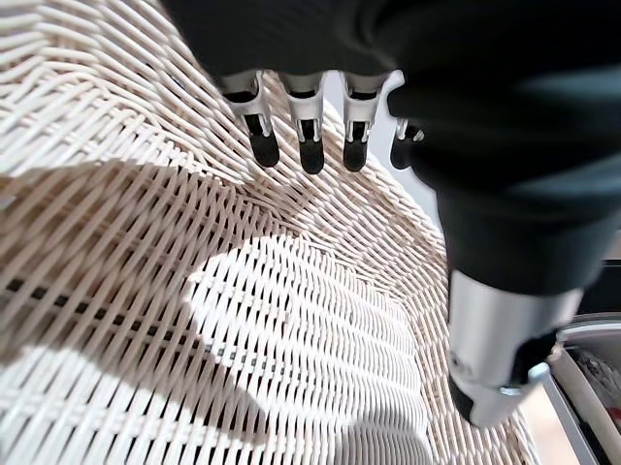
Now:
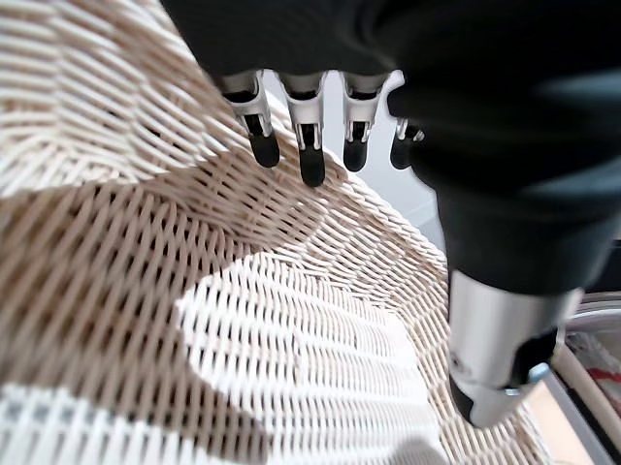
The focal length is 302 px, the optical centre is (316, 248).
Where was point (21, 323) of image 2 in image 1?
[37, 221]
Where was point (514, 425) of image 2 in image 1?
[506, 430]
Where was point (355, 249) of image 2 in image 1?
[363, 229]
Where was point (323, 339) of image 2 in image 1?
[318, 307]
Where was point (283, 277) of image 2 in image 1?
[288, 243]
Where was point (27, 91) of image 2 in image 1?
[73, 30]
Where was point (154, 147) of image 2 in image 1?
[179, 99]
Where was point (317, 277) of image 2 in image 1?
[322, 251]
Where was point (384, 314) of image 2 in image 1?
[389, 302]
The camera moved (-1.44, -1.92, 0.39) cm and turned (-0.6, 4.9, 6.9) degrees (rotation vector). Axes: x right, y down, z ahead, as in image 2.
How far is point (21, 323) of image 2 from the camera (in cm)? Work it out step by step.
In image 1: (37, 221)
Lens distortion: small
Corrected for the turn = (37, 221) rotated by (0.6, -4.9, -6.9) degrees = (-17, 254)
Disparity in y = 254 - 323 = -69 px
Pixels from centre = 254 - 248 = 6 px
Depth = (focal length * move down - pixels from centre * move ahead) / disparity = (302 * (-1.92) - 6 * 0.39) / (-69) = (-579.84 - 2.34) / (-69) = -582.18 / (-69) = 8.4 cm
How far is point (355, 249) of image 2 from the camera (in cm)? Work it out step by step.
In image 1: (363, 229)
Lens distortion: small
Corrected for the turn = (363, 229) rotated by (0.6, -4.9, -6.9) degrees = (334, 222)
Disparity in y = 222 - 249 = -27 px
Pixels from centre = 222 - 248 = -26 px
Depth = (focal length * move down - pixels from centre * move ahead) / disparity = (302 * (-1.92) - (-26) * 0.39) / (-27) = (-579.84 - (-10.14)) / (-27) = -569.7 / (-27) = 21.1 cm
